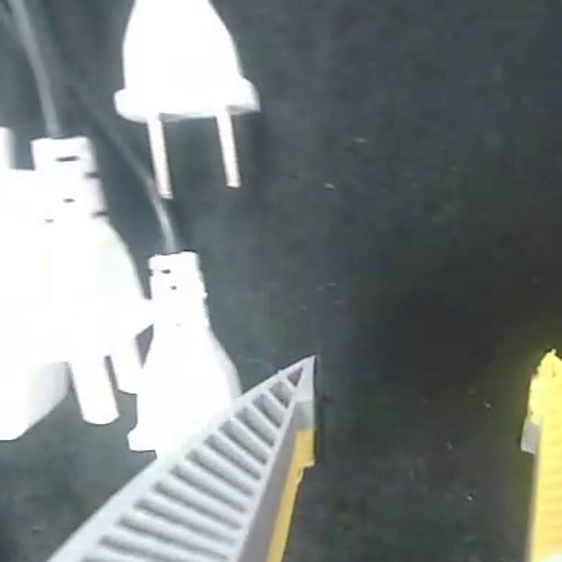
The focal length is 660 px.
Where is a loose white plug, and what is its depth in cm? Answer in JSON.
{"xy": [182, 50], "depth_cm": 11.7}
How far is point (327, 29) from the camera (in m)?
0.131
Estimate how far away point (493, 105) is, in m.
0.134
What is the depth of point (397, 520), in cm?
15.1
